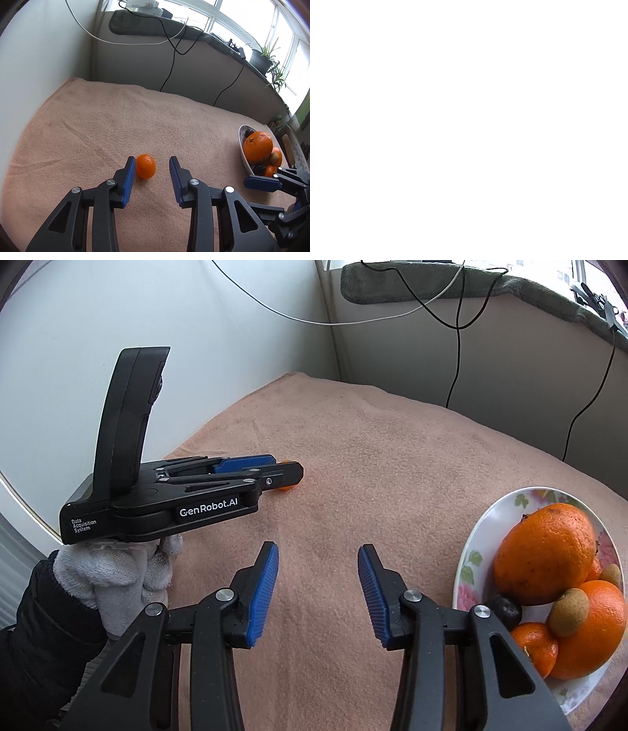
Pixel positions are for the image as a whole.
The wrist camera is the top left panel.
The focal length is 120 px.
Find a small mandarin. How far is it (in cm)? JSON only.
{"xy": [145, 166], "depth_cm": 12.5}
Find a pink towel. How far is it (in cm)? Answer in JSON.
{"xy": [116, 120], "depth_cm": 18.0}
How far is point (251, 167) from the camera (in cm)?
16.7
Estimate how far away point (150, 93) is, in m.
0.255
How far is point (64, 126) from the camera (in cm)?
14.4
